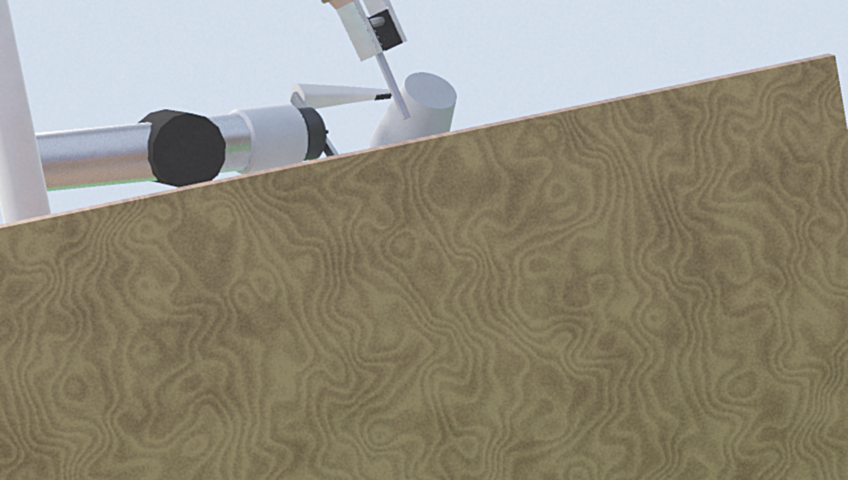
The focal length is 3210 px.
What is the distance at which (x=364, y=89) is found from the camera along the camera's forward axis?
11.209ft

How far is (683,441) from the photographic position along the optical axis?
258.8cm

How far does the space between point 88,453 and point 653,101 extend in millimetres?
526

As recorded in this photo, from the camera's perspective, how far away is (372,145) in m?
3.424

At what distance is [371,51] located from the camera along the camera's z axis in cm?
261.0

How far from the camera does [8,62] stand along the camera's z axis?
9.357 ft

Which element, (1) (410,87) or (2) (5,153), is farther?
(1) (410,87)

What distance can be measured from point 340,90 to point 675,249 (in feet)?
2.943

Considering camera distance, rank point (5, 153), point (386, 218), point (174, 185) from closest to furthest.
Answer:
point (386, 218) → point (5, 153) → point (174, 185)

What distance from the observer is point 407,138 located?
3388mm

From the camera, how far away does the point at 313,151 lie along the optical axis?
332.1 cm

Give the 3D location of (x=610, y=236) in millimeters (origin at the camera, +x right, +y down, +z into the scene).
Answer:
(149, -3, 2556)

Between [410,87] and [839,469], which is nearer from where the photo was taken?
[839,469]

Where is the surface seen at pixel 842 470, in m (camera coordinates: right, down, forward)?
(0.341, 0.188, 2.613)

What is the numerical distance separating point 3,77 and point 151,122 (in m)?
0.411

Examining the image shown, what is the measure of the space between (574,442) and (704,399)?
11.1 centimetres

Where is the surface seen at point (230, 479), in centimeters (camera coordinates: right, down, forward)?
(-15.3, 18.9, 253.3)

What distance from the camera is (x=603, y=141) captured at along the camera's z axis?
254.5 centimetres

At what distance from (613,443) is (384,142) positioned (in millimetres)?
890

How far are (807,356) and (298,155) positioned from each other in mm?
854

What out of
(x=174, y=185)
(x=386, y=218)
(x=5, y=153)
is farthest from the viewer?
(x=174, y=185)

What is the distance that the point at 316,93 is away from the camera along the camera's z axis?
337.8 cm

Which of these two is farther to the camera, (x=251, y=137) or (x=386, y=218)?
(x=251, y=137)
